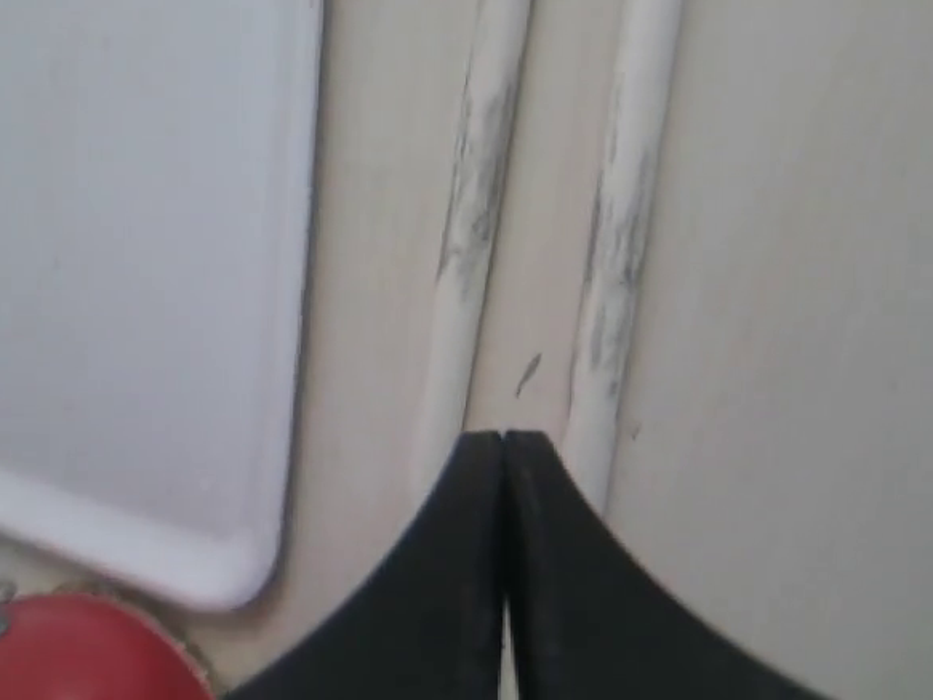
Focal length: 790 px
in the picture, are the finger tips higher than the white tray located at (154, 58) No
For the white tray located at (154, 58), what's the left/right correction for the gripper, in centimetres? Left 10.6 centimetres
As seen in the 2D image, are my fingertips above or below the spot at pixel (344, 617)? Above
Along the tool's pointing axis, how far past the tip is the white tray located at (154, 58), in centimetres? Approx. 15.0 centimetres
